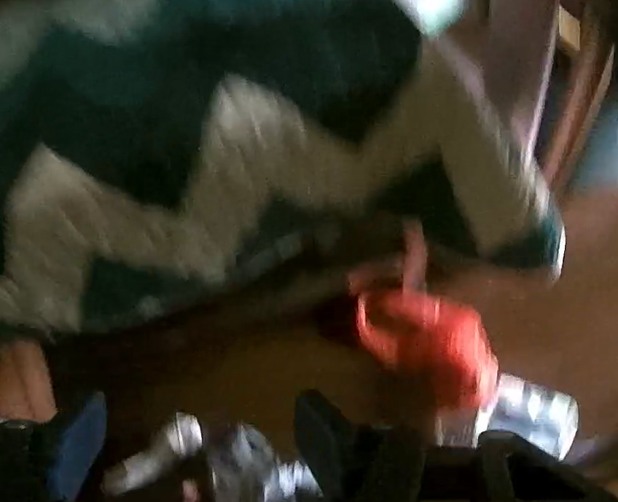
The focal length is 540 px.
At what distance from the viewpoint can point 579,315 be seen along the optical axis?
2.106 ft

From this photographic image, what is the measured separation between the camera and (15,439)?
0.078 metres

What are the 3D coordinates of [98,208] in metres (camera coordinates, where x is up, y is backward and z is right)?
(0.031, -0.361, -0.147)

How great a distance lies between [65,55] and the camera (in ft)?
1.442

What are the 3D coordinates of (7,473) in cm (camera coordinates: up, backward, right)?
(-3.3, -6.6, -4.3)

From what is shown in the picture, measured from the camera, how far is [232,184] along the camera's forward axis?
1.260 ft

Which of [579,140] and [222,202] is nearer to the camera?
[222,202]

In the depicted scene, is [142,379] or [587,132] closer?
[587,132]

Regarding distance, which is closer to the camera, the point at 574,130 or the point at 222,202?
the point at 222,202

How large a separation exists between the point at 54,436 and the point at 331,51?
13.83 inches

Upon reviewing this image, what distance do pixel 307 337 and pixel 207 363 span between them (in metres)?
0.132

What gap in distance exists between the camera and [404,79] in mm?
367

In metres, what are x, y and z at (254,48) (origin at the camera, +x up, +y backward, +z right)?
(0.155, -0.395, -0.037)

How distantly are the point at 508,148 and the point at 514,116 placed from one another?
0.178 feet

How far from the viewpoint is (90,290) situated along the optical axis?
42.0cm

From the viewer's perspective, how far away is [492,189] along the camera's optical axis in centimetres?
43.5

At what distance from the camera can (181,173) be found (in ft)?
1.191

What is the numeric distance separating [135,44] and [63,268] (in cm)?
20.1

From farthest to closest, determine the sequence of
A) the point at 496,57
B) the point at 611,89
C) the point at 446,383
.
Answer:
the point at 446,383
the point at 611,89
the point at 496,57

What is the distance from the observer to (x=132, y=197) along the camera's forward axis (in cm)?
36.4

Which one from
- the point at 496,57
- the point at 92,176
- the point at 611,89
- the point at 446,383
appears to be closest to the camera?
the point at 92,176

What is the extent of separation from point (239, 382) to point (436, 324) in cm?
25.2

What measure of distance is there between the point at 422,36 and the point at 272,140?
141mm
